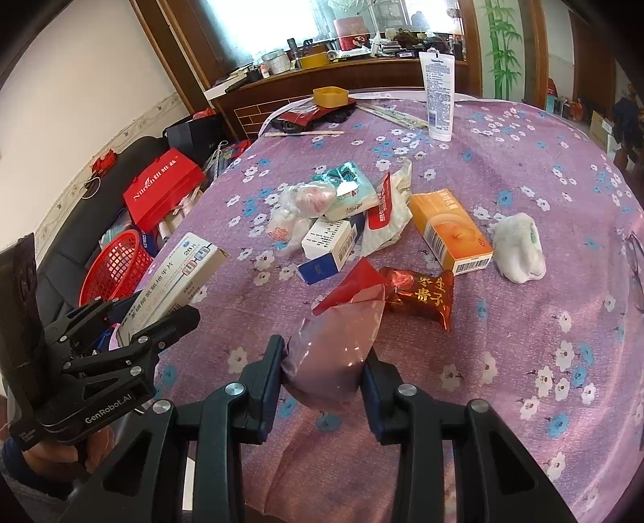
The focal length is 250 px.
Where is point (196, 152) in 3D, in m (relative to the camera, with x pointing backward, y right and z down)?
(-1.039, -0.623, -0.645)

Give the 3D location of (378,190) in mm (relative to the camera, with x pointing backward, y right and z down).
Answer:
(-262, 69, -99)

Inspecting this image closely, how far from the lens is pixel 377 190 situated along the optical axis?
0.872 ft

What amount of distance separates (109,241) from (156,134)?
839 mm

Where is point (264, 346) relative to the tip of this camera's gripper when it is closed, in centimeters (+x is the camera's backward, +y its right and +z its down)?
(-9.6, -5.2, 2.9)

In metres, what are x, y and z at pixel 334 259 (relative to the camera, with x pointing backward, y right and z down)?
(-0.231, 0.016, -0.017)

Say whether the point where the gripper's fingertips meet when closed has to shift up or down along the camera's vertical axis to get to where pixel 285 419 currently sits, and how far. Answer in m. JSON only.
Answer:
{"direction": "down", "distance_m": 0.077}

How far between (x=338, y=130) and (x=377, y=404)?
49.8cm

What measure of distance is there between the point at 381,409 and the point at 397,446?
117 mm

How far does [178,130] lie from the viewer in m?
0.937

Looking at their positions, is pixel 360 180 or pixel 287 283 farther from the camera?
pixel 287 283

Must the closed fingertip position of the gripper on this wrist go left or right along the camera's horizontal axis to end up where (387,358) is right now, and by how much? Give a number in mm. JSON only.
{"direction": "right", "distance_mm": 56}

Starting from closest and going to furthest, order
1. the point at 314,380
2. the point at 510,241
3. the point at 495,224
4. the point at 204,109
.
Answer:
the point at 314,380 → the point at 510,241 → the point at 495,224 → the point at 204,109

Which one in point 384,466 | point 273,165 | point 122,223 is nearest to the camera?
point 384,466

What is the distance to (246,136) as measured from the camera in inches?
45.91

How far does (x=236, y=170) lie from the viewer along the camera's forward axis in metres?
0.435

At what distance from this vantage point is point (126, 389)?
3.51 inches

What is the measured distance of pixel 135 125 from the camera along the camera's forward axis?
1.006 meters

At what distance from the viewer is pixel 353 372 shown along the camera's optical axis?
0.096 meters

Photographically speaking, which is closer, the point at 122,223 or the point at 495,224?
the point at 495,224

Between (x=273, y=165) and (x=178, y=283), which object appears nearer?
(x=178, y=283)

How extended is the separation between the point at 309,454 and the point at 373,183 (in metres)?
0.318

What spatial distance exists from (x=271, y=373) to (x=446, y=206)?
0.233 meters

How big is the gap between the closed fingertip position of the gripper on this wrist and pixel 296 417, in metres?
0.083

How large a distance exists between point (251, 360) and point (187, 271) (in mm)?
107

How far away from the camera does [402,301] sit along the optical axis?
0.615ft

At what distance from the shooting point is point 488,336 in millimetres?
170
